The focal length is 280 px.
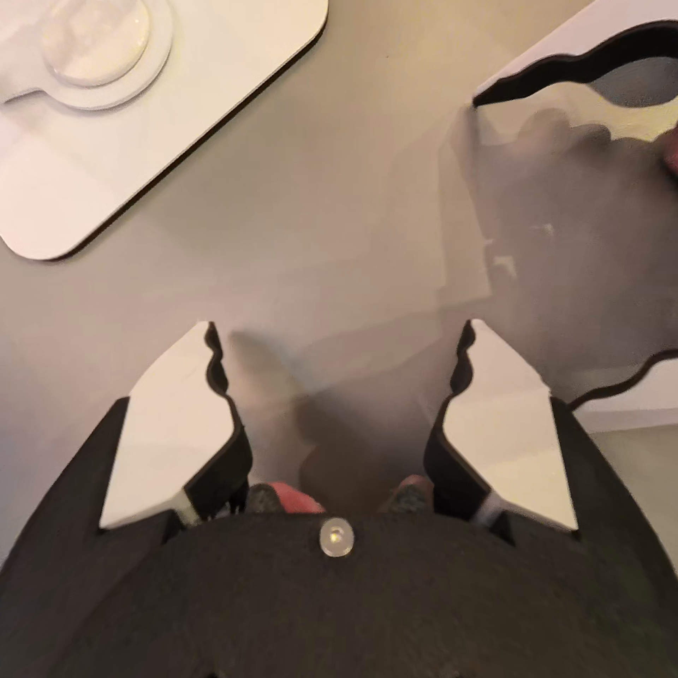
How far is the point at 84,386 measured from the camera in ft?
0.495

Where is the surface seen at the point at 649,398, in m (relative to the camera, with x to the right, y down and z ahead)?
(0.102, 0.020, 0.094)

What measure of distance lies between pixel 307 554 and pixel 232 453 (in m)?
0.031

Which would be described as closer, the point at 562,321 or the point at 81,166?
the point at 562,321

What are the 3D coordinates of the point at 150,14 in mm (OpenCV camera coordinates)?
(-106, -182, 160)

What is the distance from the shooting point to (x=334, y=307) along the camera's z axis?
0.144 metres

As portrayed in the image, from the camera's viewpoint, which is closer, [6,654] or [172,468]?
[6,654]

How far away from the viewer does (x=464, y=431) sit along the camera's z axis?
0.072m

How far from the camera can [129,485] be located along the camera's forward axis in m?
0.060

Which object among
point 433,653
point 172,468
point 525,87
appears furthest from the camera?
point 525,87

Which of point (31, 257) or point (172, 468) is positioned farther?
point (31, 257)

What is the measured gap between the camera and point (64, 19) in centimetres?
16.0

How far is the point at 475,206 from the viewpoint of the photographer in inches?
5.62

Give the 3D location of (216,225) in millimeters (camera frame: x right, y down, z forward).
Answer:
(-66, -61, 154)

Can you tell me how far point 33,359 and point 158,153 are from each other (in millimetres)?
131

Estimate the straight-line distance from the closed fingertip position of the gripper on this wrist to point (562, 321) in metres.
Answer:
0.105

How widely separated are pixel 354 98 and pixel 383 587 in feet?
0.659

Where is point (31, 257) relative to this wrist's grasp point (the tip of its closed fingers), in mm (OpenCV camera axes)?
(-169, -34, 13)

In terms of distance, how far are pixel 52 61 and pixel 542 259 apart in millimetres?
282

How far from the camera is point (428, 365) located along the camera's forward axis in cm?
13.8

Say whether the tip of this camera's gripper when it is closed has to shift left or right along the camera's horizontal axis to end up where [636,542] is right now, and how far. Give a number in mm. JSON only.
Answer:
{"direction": "right", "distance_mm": 54}

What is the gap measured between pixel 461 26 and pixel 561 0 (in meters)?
0.052

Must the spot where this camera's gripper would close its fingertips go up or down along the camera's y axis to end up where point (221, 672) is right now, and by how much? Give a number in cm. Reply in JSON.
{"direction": "down", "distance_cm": 5.4}

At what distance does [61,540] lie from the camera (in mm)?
52

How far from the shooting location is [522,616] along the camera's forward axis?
41 mm

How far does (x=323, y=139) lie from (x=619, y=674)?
0.196 meters

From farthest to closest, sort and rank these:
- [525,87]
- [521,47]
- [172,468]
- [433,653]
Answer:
[521,47] → [525,87] → [172,468] → [433,653]
